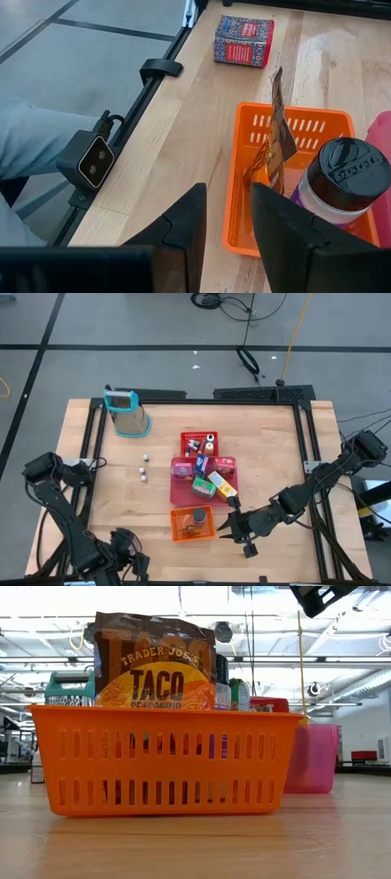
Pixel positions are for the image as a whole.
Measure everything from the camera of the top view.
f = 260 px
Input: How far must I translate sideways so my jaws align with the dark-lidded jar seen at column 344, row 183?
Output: 7.0 cm to the right, roughly.
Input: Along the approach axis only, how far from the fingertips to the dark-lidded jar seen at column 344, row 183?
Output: 3.7 cm from the fingertips.
